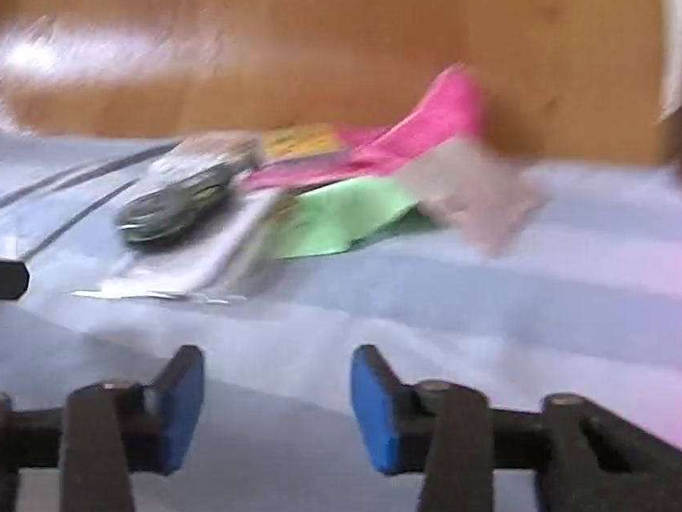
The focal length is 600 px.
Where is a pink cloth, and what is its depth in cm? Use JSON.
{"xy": [451, 109], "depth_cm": 44.1}
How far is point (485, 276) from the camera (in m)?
0.288
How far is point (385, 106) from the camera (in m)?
0.527
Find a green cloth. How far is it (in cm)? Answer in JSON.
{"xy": [330, 218], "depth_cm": 32.7}
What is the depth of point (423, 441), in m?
0.089
